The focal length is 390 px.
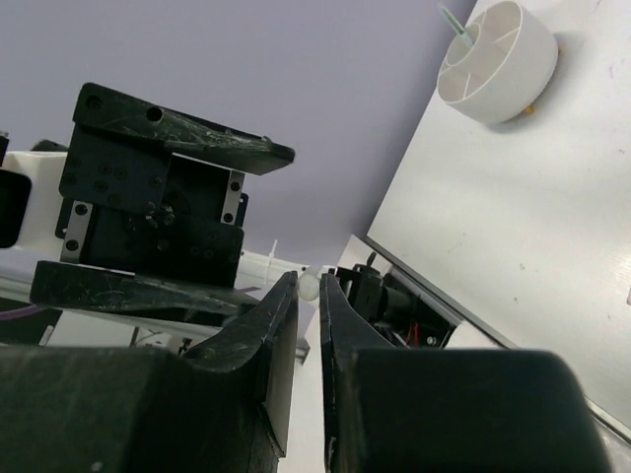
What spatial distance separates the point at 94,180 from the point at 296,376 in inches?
30.44

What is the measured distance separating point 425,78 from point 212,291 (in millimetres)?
787

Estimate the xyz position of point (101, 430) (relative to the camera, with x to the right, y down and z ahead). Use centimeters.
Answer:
(-1.7, 1.5, 3.0)

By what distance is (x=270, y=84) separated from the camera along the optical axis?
0.73 m

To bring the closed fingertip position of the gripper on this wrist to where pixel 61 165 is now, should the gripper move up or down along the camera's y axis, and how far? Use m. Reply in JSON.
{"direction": "up", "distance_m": 0.058}

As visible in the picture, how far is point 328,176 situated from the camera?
32.22 inches

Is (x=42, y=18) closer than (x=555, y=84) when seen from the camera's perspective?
No

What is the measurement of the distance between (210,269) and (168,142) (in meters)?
0.08

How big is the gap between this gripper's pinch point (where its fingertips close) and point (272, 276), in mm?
420

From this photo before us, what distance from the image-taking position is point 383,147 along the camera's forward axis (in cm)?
83.7

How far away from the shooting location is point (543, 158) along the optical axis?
1.608ft

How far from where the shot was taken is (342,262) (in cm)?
87.0

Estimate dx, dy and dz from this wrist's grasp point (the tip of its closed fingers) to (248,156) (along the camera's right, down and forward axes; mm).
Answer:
(-29, -55, 31)

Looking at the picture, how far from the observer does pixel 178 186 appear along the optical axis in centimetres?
23.4

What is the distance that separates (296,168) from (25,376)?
774mm

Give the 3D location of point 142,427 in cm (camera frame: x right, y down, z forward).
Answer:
(-1.6, 1.7, 3.4)

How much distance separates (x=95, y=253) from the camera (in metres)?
0.21

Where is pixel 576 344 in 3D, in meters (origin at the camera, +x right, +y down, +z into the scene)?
(0.251, 0.110, 0.382)

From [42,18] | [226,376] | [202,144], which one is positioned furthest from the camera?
[42,18]

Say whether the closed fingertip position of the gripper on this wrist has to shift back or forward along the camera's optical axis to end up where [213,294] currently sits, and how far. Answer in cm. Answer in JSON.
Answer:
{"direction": "forward", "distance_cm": 2.2}

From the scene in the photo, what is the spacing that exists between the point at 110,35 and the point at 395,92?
1.758ft

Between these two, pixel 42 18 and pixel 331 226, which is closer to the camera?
pixel 42 18

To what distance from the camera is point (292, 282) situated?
0.440 ft

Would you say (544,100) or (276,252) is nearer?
(544,100)

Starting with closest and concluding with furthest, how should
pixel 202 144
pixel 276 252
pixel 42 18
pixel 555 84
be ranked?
pixel 202 144 → pixel 555 84 → pixel 42 18 → pixel 276 252

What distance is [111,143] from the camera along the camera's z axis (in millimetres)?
206
